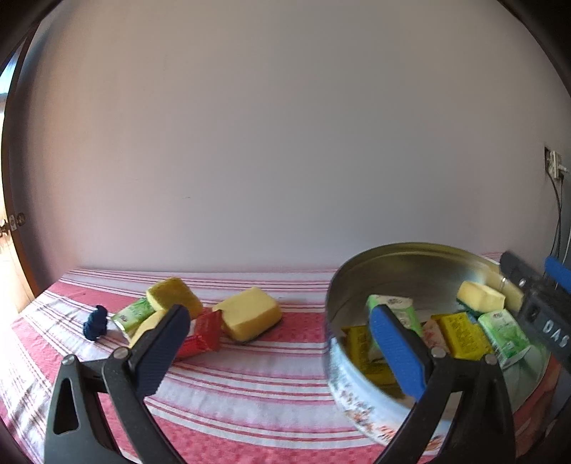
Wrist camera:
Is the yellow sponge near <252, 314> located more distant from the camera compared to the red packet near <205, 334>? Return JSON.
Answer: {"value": true}
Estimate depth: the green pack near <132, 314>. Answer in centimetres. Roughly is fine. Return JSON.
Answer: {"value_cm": 22}
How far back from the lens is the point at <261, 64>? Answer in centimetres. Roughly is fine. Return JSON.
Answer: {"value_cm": 23}
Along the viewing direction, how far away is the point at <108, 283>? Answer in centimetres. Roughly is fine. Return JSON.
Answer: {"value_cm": 34}
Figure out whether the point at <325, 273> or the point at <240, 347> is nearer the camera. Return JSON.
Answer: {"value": "point at <240, 347>"}
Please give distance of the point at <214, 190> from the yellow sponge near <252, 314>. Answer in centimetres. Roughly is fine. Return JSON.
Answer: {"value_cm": 19}
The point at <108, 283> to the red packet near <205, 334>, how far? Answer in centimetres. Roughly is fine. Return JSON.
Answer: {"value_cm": 32}
